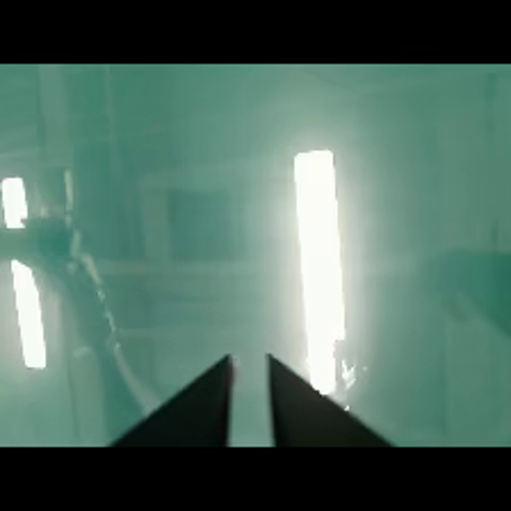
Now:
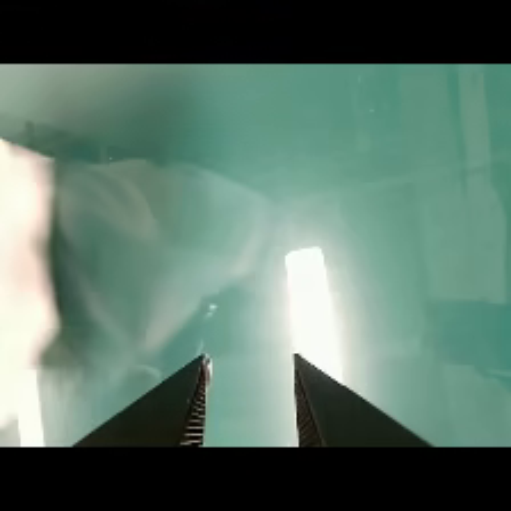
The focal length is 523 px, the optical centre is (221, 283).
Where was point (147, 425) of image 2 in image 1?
on the gripper
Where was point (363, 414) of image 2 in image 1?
on the gripper
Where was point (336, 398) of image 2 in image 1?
on the gripper
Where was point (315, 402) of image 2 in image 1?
on the gripper
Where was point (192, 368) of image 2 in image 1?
on the gripper
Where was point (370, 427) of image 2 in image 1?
on the gripper
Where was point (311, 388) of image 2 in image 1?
on the gripper
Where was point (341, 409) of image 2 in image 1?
on the gripper
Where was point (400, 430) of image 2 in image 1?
on the gripper
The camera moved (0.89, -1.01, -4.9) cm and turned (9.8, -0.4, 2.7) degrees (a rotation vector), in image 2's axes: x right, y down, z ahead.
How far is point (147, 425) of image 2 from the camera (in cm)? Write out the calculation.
In image 1: it moves with the camera, so can't triangulate
Estimated depth: about 13.7 cm
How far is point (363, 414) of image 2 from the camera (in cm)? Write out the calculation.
In image 1: it moves with the camera, so can't triangulate
Estimated depth: about 14.2 cm
